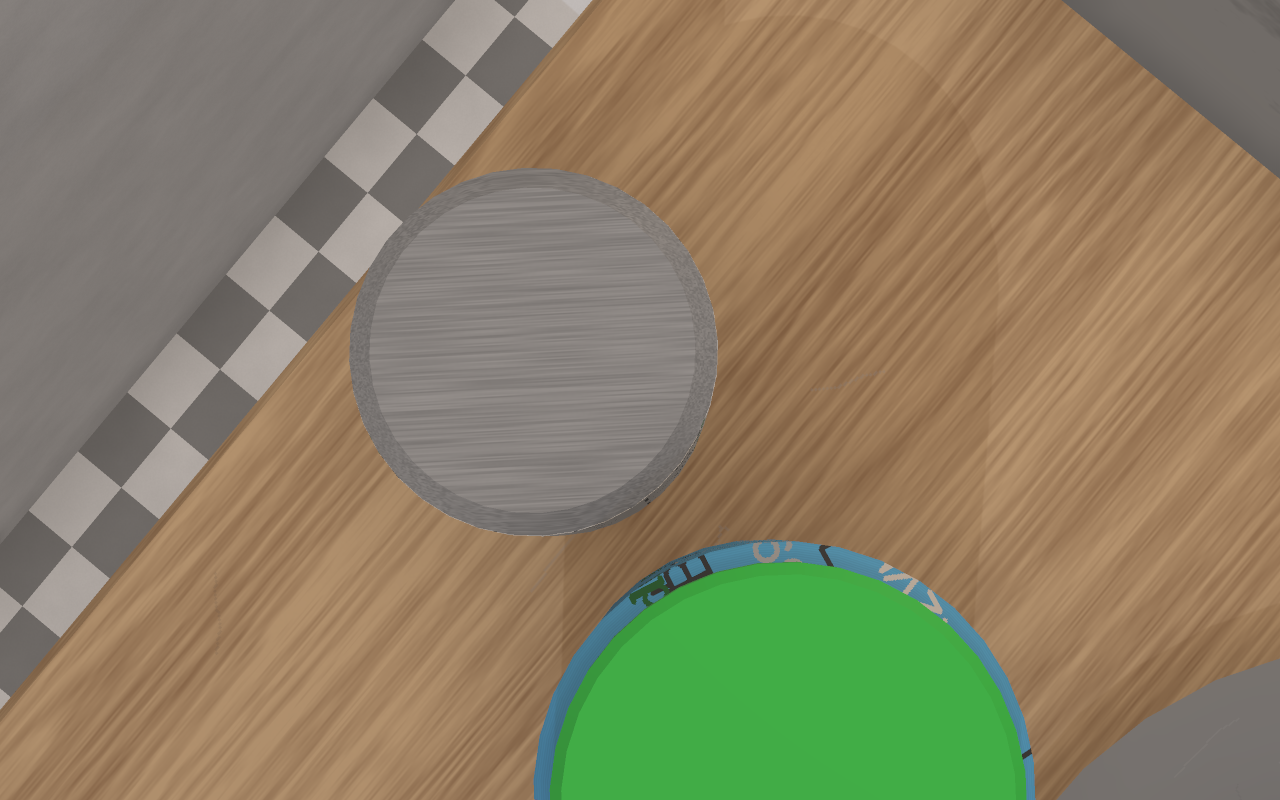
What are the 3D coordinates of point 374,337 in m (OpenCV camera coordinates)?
(-0.047, -0.011, 0.560)

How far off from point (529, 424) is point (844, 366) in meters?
0.138

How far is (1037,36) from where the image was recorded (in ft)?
2.244

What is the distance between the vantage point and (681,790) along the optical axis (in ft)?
1.727

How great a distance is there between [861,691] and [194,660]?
203 mm

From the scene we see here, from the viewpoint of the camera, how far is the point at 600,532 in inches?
26.78

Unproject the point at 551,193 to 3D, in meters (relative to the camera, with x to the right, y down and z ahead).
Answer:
(-0.016, -0.037, 0.561)

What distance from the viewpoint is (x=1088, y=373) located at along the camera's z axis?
68.1 cm

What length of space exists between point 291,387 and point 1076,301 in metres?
0.171

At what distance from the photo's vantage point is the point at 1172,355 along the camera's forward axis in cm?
68.1

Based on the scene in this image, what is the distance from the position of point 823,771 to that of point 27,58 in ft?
1.586

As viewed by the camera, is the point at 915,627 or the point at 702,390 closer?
the point at 915,627

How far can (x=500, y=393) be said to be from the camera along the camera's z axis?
559 mm

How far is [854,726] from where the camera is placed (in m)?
0.527

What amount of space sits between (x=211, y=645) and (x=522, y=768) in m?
0.072

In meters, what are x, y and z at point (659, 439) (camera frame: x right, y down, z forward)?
(0.003, 0.007, 0.559)

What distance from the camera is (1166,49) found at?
2.149 ft

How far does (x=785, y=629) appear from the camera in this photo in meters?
0.527
